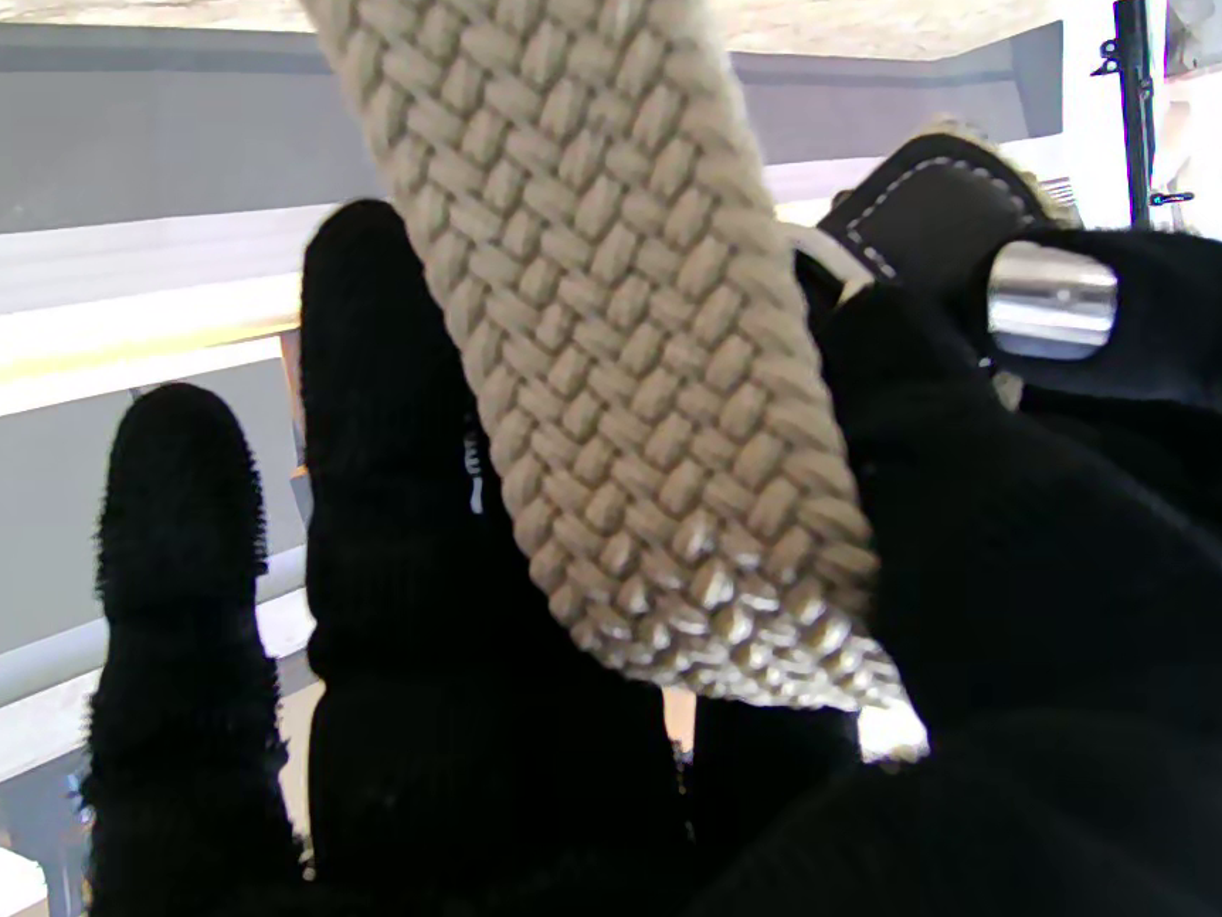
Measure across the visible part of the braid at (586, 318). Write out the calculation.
Actual size ~ 3.3 cm
Edge pixels: (462, 359), (791, 251)
Apparent size = sqrt((791 - 462)**2 + (359 - 251)**2) = 346 px
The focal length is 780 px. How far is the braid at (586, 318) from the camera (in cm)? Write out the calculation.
Distance = focal length * actual size / apparent size = 780 * 3.3 / 346 = 7.4 cm
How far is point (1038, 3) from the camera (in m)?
0.645
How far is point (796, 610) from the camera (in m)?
0.072
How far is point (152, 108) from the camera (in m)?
0.343
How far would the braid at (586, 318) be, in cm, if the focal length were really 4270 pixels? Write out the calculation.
Distance = focal length * actual size / apparent size = 4270 * 3.3 / 346 = 40.7 cm
